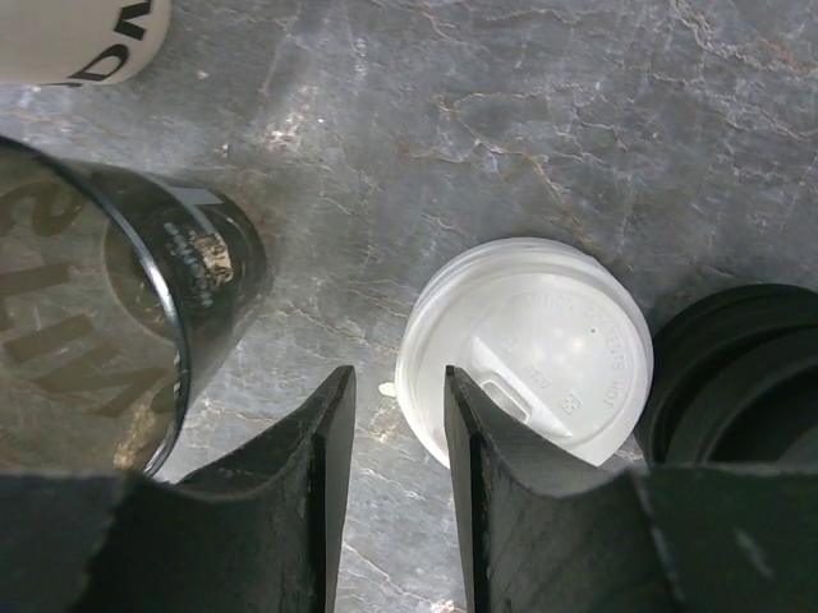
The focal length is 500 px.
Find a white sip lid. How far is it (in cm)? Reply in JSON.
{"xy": [538, 322], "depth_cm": 16.7}
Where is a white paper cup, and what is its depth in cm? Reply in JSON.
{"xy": [72, 44], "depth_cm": 13.5}
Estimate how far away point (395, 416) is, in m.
0.209
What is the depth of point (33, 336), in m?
0.159
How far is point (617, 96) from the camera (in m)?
0.168
